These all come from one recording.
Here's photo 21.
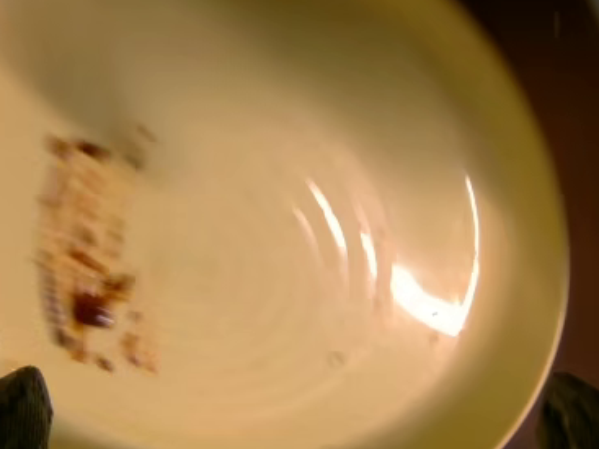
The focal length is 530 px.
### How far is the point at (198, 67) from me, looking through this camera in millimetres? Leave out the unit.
127

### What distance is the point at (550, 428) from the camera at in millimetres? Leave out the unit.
95

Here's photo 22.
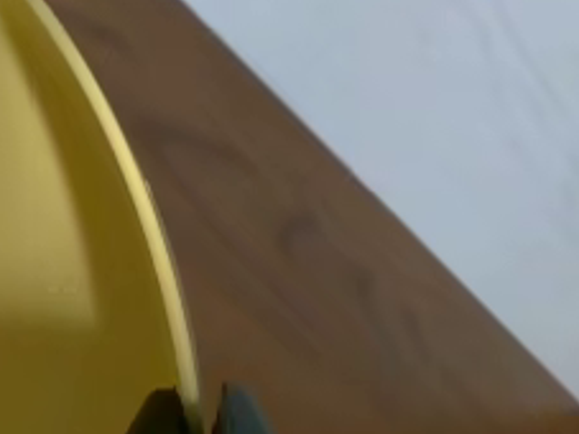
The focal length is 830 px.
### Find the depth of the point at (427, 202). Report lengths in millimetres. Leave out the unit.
650

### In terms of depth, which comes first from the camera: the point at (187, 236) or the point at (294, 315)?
point at (187, 236)

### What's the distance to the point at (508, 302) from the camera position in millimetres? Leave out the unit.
768

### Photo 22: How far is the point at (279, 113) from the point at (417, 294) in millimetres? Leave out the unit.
208

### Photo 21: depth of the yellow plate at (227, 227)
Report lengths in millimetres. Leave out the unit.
141

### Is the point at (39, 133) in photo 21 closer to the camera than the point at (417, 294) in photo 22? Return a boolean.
True

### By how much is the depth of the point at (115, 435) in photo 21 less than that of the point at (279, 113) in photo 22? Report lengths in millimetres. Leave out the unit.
401

